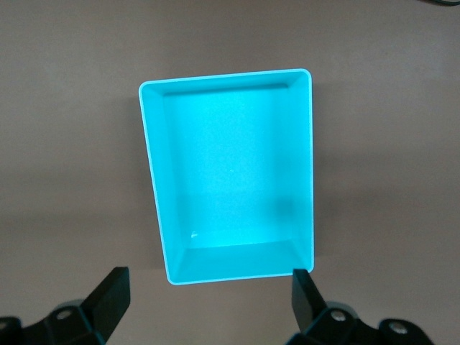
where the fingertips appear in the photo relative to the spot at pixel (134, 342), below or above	above
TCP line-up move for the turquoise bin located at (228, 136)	0.009 m to the right / 0.085 m up
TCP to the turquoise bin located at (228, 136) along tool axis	0.287 m
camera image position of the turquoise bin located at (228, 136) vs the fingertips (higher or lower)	higher
